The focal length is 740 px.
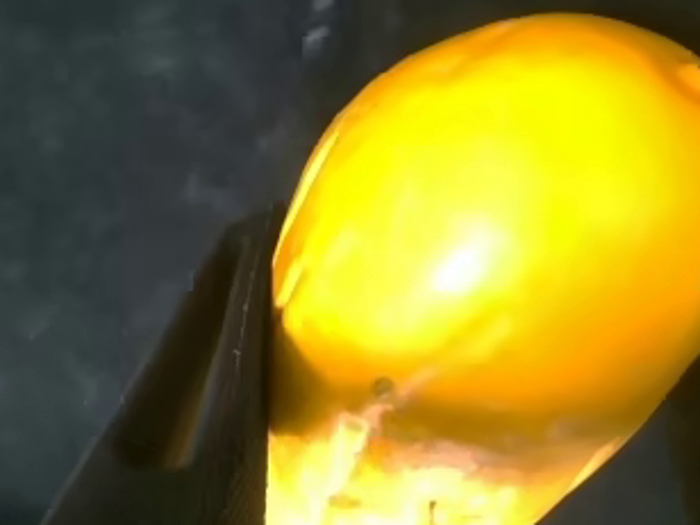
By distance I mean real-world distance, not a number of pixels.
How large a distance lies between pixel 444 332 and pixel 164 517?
0.04m

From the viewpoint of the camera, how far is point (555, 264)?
8.1 centimetres

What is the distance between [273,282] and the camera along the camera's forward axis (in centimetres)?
11.1

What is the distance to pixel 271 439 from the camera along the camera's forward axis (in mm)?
114

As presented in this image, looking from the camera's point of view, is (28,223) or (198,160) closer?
(198,160)

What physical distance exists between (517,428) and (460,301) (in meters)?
0.02

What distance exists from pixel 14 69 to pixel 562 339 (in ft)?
0.37

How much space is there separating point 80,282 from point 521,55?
0.12 metres

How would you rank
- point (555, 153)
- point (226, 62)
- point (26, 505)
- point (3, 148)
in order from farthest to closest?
point (26, 505)
point (3, 148)
point (226, 62)
point (555, 153)

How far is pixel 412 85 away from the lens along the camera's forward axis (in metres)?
0.09

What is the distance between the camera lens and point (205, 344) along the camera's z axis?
4.07 inches

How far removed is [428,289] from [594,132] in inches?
1.02

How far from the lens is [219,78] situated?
5.13 inches

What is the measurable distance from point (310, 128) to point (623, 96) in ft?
0.21

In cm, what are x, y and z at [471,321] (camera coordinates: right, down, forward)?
(1.4, 0.7, 8.5)

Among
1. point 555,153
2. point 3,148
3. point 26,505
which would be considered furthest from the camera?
point 26,505

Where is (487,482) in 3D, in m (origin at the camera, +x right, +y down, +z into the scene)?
(0.019, 0.030, 0.100)

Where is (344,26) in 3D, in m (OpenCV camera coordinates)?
(-0.001, -0.038, 0.118)

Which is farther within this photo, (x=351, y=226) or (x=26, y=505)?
(x=26, y=505)

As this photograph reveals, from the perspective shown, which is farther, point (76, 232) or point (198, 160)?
point (76, 232)

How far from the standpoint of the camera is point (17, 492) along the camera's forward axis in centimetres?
25.1

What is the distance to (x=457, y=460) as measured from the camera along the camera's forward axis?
0.10 m

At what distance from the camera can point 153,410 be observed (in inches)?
3.66
